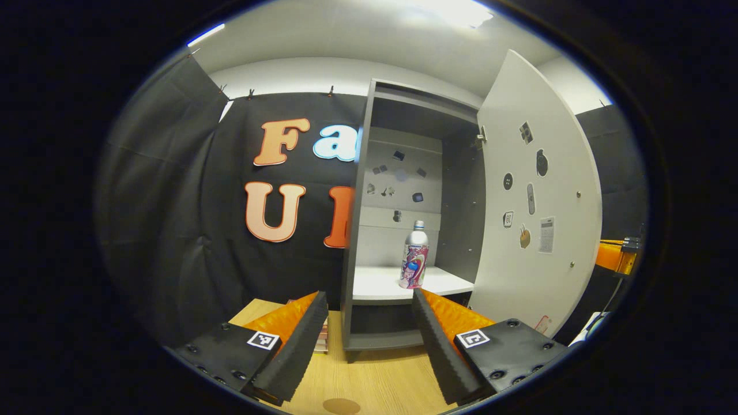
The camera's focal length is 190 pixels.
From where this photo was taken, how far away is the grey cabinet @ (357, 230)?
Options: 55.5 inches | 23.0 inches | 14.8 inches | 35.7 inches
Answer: 14.8 inches
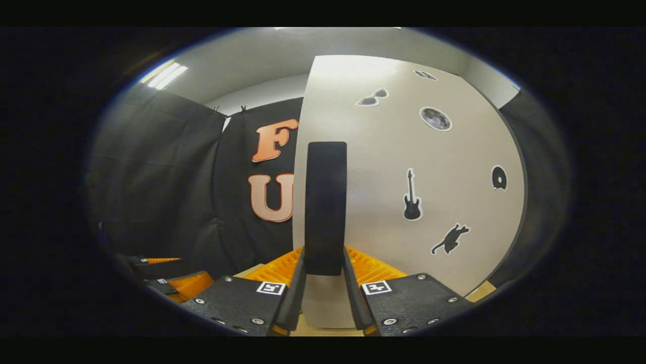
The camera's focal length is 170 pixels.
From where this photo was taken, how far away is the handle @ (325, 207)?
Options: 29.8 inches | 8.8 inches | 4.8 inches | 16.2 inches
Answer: 4.8 inches
